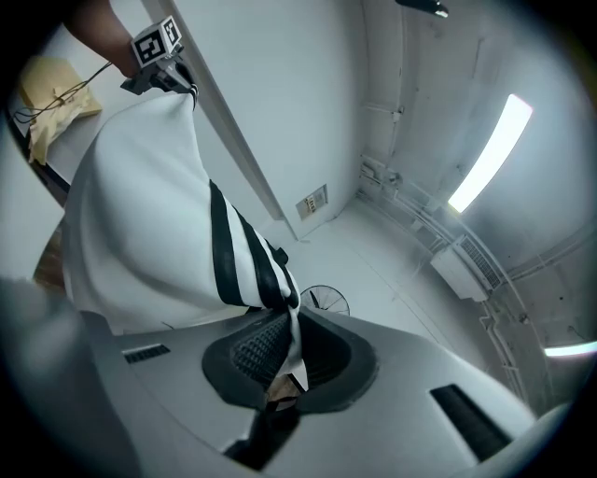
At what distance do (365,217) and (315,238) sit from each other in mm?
1090

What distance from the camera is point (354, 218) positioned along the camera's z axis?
2.714 meters

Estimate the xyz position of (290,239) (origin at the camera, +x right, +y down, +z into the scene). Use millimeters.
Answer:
(-158, 39, 2667)

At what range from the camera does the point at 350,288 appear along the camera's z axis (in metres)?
2.199

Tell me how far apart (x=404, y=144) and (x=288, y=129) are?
5.283 ft

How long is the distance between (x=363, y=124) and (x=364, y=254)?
80.84 inches

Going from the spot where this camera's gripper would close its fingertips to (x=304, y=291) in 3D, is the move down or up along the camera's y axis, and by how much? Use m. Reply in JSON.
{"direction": "down", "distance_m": 0.767}

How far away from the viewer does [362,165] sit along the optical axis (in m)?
2.183

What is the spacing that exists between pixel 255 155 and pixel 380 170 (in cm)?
191.9

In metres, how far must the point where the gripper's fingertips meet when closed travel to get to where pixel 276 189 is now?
1.601

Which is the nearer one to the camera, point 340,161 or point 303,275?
point 340,161

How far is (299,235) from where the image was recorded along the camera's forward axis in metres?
2.618

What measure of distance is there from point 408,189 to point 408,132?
847 millimetres

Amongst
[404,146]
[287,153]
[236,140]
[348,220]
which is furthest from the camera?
[348,220]

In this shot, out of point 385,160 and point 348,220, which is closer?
point 385,160

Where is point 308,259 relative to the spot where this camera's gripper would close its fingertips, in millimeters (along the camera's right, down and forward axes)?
(180, 346, 2469)

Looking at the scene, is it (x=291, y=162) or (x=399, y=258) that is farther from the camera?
(x=399, y=258)

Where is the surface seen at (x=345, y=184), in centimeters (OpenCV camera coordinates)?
(81.4, -92.5, 231.5)

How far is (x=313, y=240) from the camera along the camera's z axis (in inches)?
106.84

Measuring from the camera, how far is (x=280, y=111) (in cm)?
96.2

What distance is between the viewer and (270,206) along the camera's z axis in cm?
186.7

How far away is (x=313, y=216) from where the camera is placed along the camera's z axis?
2438 millimetres

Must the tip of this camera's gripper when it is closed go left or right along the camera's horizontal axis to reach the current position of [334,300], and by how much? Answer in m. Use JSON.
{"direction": "right", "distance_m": 0.515}

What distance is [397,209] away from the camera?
88.88 inches

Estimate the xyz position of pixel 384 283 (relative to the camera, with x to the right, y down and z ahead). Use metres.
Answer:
(1.440, 0.770, 2.100)

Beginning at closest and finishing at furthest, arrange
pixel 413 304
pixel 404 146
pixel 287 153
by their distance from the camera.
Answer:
pixel 287 153 < pixel 404 146 < pixel 413 304

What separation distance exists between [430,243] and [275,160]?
288.8 centimetres
